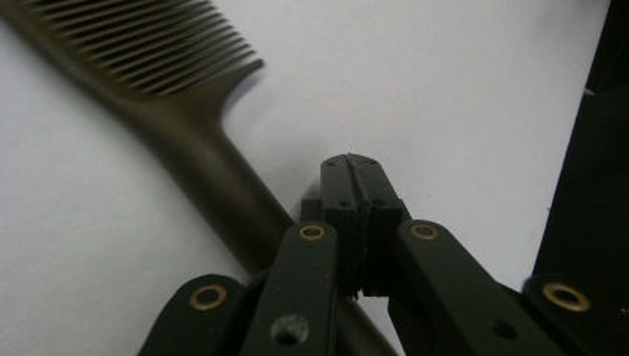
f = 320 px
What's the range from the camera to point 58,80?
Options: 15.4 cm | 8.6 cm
8.6 cm
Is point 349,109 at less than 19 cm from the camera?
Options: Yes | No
Yes
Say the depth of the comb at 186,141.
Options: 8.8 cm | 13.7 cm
8.8 cm
